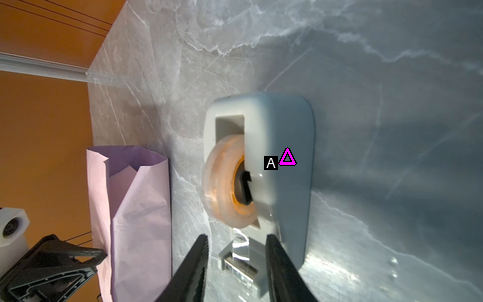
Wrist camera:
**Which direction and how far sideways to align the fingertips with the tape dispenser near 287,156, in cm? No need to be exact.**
3 cm right

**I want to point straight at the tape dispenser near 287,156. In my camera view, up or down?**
up

